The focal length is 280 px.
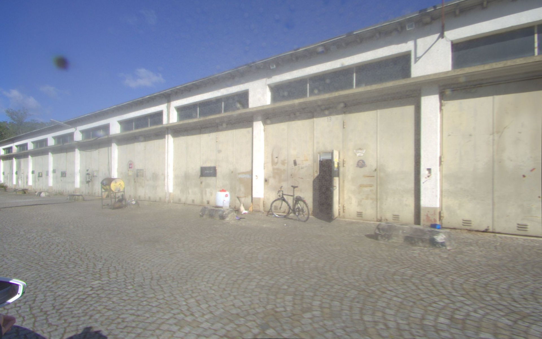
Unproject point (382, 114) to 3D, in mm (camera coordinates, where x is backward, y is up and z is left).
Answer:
(-8372, 1734, -3349)

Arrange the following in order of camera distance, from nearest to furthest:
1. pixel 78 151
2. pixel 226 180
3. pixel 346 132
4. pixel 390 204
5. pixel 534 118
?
1. pixel 534 118
2. pixel 390 204
3. pixel 346 132
4. pixel 226 180
5. pixel 78 151

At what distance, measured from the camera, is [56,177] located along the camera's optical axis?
2470 centimetres

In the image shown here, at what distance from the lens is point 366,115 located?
28.3ft

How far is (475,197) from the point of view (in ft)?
23.0

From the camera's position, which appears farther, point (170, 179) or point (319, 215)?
point (170, 179)

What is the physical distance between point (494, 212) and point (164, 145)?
1414 centimetres

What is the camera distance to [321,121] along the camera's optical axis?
9.55 meters

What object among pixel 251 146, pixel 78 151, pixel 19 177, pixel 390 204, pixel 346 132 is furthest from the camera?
pixel 19 177

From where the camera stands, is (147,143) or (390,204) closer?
(390,204)

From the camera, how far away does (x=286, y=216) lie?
9.25 metres

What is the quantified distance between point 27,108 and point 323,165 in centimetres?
7848

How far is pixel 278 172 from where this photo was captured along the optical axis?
10.6 metres

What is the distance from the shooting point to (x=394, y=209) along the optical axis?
813cm

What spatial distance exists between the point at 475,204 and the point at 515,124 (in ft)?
6.67

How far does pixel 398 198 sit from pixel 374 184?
783 millimetres

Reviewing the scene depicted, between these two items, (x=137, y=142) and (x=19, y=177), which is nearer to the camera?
(x=137, y=142)

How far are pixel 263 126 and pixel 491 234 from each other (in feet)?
25.5

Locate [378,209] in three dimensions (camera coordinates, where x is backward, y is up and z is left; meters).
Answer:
(-8.38, -1.00, -3.24)

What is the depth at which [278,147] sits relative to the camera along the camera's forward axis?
10553 mm

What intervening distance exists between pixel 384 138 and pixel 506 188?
3134mm

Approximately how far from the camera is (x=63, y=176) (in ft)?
77.3

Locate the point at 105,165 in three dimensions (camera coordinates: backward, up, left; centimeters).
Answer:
(-1913, 59, 1148)
